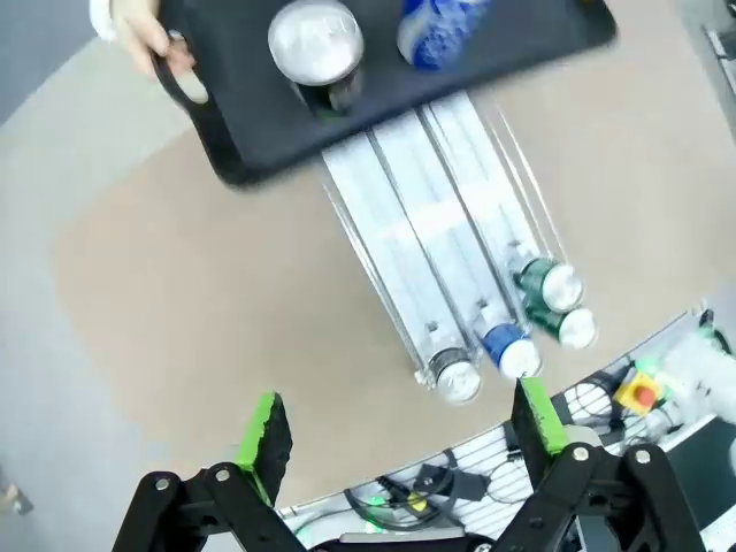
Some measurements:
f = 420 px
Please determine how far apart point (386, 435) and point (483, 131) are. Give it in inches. About 18.0 in
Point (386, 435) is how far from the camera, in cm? About 59.8 cm
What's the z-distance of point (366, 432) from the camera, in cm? About 59.9 cm
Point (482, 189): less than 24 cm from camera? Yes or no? No
